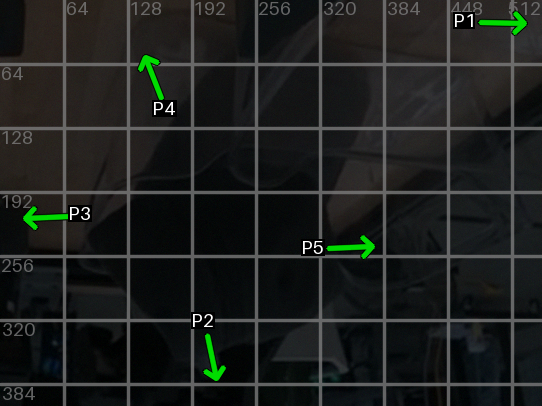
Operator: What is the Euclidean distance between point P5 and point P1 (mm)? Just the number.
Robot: 380
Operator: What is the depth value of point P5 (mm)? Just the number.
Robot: 750
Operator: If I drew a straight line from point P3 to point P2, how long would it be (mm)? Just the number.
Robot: 242
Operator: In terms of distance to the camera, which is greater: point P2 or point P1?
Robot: point P2
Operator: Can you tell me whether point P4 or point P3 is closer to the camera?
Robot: point P4
